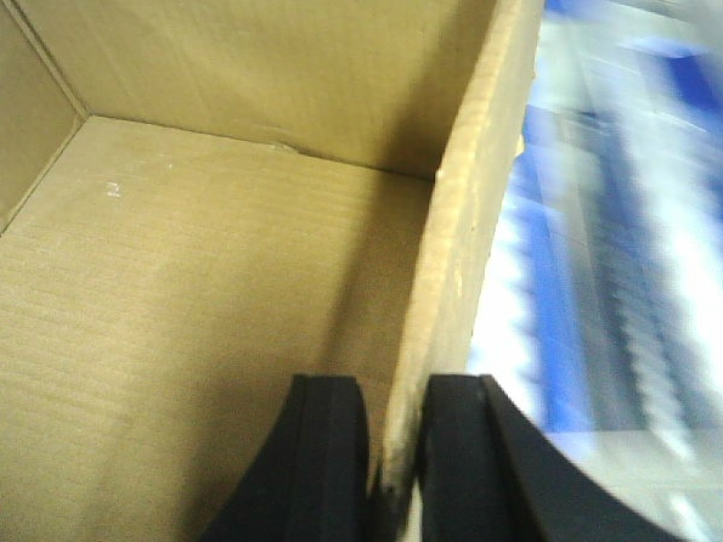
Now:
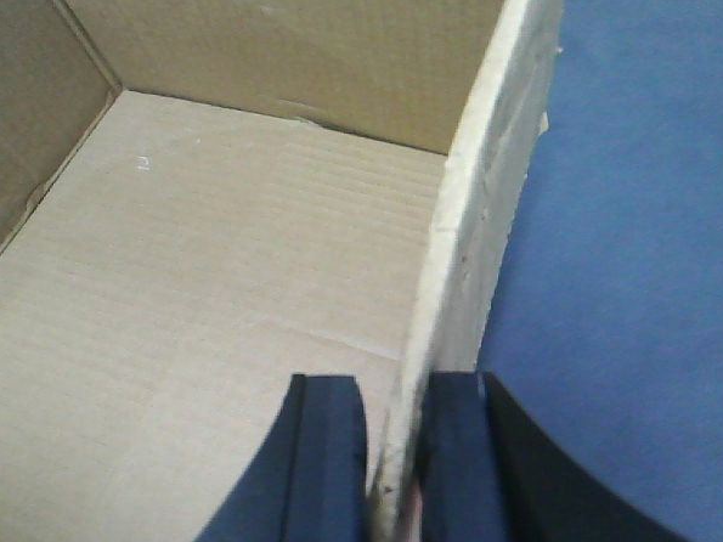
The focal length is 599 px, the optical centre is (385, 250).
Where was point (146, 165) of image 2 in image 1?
[116, 192]
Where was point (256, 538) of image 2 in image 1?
on the gripper
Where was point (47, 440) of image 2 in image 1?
[17, 482]
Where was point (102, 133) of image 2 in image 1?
[65, 155]
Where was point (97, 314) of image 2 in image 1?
[66, 347]
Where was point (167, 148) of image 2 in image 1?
[134, 172]
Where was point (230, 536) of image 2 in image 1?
on the gripper
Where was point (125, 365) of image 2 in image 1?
[98, 400]
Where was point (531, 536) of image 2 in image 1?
on the gripper
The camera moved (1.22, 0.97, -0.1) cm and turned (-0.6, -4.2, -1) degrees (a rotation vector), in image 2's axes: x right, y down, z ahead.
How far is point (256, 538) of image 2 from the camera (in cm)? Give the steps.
In image 1: it moves with the camera, so can't triangulate
Depth by eye ≈ 7.0 cm
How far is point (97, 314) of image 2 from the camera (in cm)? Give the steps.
In image 1: (66, 347)
Lens distortion: small
Corrected for the turn = (66, 347) rotated by (0.6, 4.2, 1) degrees = (119, 332)
Parallax in x = 119 - 97 = 22 px
Pixels from centre = 119 - 385 = -266 px
Depth = (focal length * move right - pixels from centre * move ahead) / parallax = (599 * 1.22 - (-266) * (-0.1)) / 22 = (730.78 - 26.6) / 22 = 704.18 / 22 = 32.0 cm
